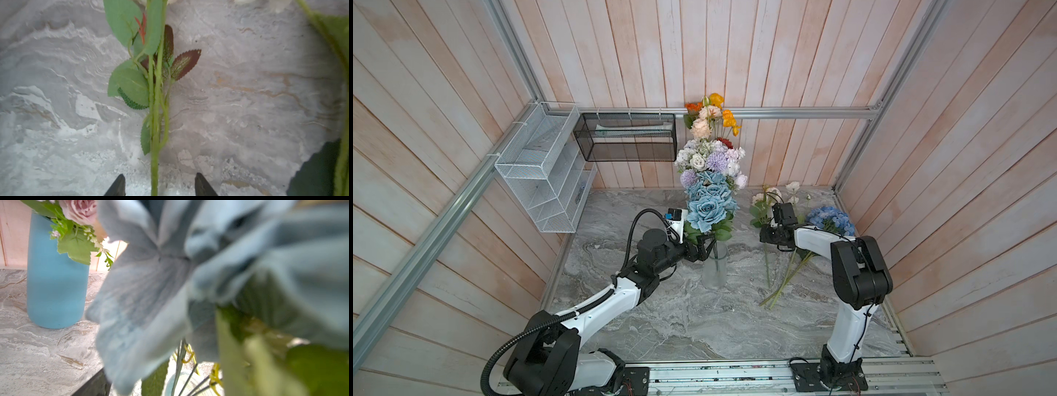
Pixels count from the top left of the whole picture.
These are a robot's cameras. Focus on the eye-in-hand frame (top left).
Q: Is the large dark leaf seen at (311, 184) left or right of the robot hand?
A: right
